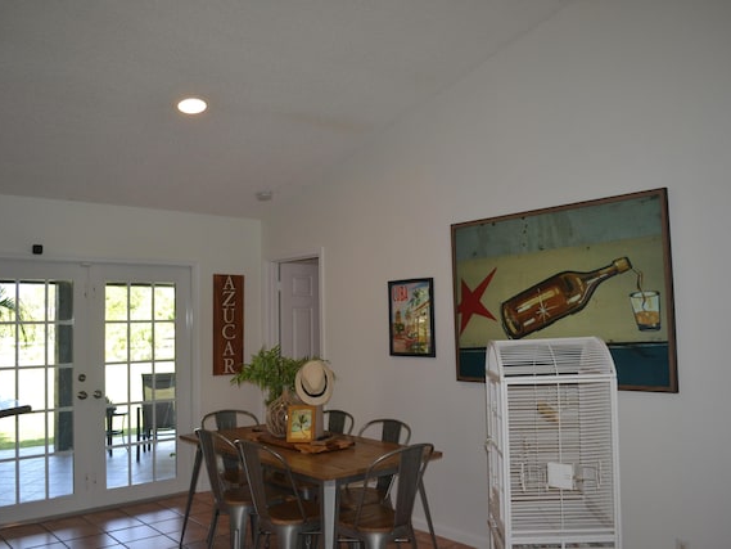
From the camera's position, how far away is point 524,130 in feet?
13.1

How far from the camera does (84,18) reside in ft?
10.6

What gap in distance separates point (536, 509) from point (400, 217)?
7.92 feet

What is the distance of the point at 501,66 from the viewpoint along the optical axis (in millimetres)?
4138

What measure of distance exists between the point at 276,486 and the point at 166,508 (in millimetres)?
1743

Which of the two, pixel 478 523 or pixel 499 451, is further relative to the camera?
pixel 478 523

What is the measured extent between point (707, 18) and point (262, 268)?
13.7 ft

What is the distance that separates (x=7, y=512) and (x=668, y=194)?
486cm

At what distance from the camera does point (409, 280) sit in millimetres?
4649

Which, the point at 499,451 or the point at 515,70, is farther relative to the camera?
the point at 515,70

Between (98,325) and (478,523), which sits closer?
(478,523)

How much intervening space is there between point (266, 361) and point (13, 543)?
2174mm

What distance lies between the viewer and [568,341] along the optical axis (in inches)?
122

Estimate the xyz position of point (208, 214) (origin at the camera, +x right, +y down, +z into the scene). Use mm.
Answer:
(-1396, -538, 5940)

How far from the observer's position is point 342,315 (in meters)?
5.26

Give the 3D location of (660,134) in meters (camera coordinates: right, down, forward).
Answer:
(1.50, -0.71, 3.35)

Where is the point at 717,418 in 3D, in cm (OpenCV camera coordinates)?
(165, 67, 310)

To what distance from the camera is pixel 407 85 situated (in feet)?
14.3

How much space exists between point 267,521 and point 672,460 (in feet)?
6.70

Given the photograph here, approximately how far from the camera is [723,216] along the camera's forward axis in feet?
10.2

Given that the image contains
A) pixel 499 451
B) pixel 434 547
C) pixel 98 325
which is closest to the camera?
pixel 499 451

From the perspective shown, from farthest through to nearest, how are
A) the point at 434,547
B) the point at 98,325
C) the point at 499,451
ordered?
1. the point at 98,325
2. the point at 434,547
3. the point at 499,451

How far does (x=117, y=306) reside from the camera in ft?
17.9
